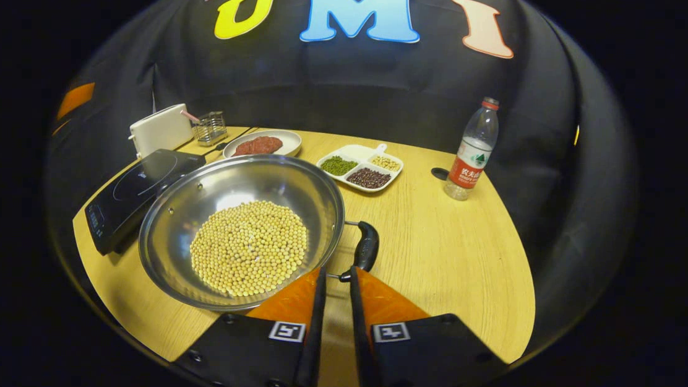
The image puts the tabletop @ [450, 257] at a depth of 0.248 meters.
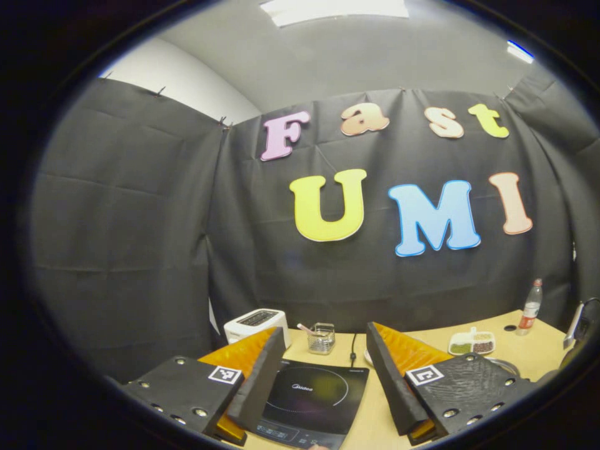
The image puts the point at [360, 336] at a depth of 0.671 meters.
